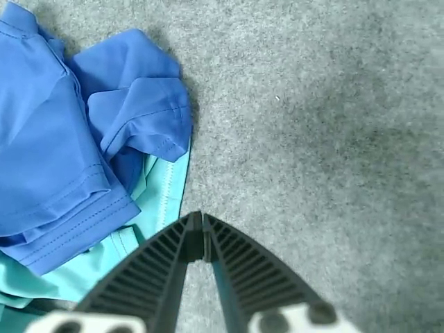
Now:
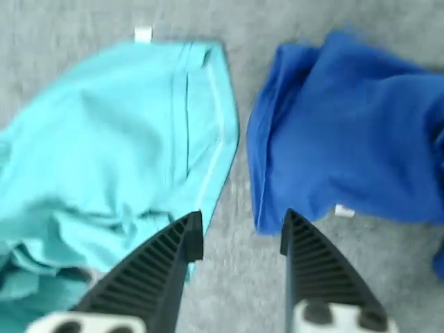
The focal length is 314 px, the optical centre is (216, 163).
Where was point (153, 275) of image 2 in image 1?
on the gripper
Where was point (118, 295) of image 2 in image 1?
on the gripper
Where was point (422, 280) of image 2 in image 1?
out of view
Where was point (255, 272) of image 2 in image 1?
hidden
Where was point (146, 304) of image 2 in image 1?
on the gripper
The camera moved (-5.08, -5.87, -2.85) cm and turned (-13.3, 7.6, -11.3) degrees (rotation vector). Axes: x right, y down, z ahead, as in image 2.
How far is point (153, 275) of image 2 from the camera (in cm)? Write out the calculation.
In image 1: it moves with the camera, so can't triangulate
Depth by eye ≈ 9.4 cm
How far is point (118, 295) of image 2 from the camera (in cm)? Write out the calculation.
In image 1: it moves with the camera, so can't triangulate
Depth by eye ≈ 8.5 cm
